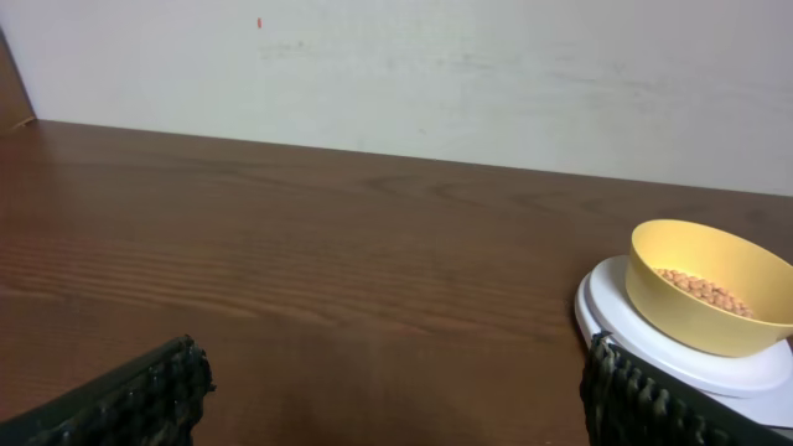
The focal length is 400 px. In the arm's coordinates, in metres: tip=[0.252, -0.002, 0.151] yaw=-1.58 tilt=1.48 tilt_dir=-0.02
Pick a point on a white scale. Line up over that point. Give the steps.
White scale: pixel (747, 383)
Where the gripper would land: below the picture
Offset right in the picture: about 0.241 m
Offset up in the picture: about 0.104 m
Picture right, in the arm's axes = (cos(yaw), sin(yaw)) = (cos(-1.58), sin(-1.58)) = (-0.009, -1.000)
Picture up, in the arm's axes = (-sin(yaw), cos(yaw)) = (1.000, -0.009)
Move = offset right * picture right + offset up * picture up = 0.241 * (-0.009, -1.000) + 0.104 * (1.000, -0.009) = (0.102, -0.242) m
Goal = tip + move = (0.252, -0.002) + (0.102, -0.242) = (0.354, -0.244) m
Length of the move = sqrt(0.102^2 + (-0.242)^2) = 0.263 m
Lined up already (within 0.02 m)? 0.263 >= 0.02, so no
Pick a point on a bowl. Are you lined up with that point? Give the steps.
Bowl: pixel (687, 247)
Where the gripper would land: below the picture
Offset right in the picture: about 0.255 m
Offset up in the picture: about 0.215 m
Picture right, in the arm's axes = (cos(yaw), sin(yaw)) = (cos(-1.58), sin(-1.58)) = (-0.009, -1.000)
Picture up, in the arm's axes = (-sin(yaw), cos(yaw)) = (1.000, -0.009)
Move = offset right * picture right + offset up * picture up = 0.255 * (-0.009, -1.000) + 0.215 * (1.000, -0.009) = (0.213, -0.257) m
Goal = tip + move = (0.252, -0.002) + (0.213, -0.257) = (0.465, -0.259) m
Length of the move = sqrt(0.213^2 + (-0.257)^2) = 0.334 m
Lined up (within 0.02 m)? 0.334 >= 0.02, so no
